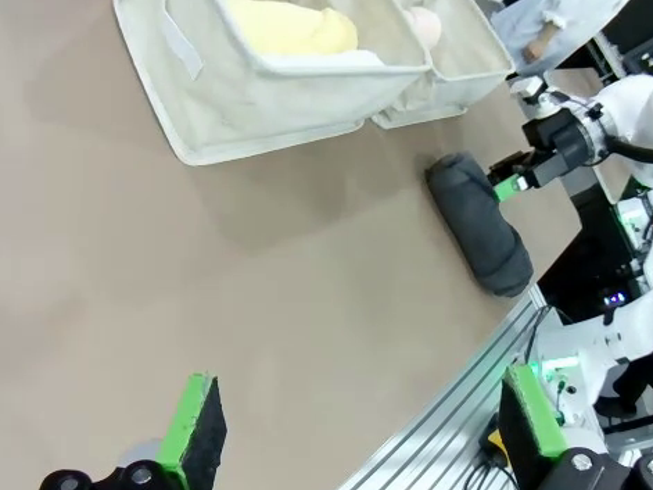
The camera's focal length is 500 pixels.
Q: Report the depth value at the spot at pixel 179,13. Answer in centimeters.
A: 38.7
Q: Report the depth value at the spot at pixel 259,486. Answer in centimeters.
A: 37.5
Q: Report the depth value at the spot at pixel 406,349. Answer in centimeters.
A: 54.4
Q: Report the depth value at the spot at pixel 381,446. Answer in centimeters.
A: 47.1
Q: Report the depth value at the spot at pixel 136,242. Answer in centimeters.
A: 39.1
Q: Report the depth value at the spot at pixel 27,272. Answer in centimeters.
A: 32.3
